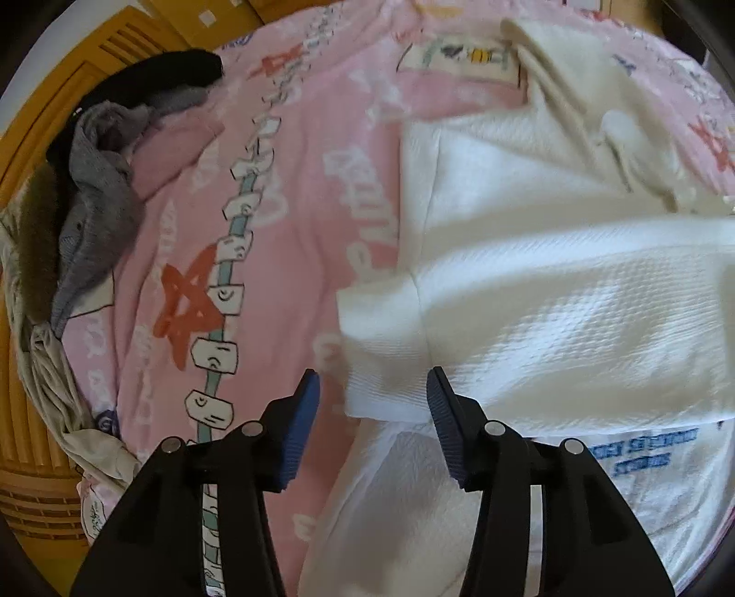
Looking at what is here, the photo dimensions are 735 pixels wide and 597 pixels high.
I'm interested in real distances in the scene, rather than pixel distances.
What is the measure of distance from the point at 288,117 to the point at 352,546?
0.480 m

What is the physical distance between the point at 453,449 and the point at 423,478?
0.387 feet

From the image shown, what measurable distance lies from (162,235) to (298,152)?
0.237 metres

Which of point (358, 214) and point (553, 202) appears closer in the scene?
point (553, 202)

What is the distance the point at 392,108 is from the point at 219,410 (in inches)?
14.87

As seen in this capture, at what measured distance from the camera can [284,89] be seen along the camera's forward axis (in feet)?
1.121

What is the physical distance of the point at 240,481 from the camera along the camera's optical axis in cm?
5.4

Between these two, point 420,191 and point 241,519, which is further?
point 420,191

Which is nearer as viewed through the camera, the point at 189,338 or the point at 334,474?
the point at 334,474

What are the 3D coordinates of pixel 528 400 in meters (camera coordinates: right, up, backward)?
(0.102, -0.062, -0.156)

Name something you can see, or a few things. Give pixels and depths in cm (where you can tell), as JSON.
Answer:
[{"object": "sleeve cuff", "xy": [381, 340]}, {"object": "pink blanket", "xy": [285, 239], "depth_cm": 27.4}]

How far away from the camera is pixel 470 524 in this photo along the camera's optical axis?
0.151 m

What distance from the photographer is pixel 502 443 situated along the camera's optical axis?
6.7cm

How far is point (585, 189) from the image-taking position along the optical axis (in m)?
0.185

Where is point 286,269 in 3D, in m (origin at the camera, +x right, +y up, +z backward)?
(-0.082, 0.035, -0.265)

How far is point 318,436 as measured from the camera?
214mm

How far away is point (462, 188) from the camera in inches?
8.55

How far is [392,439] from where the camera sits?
181 mm
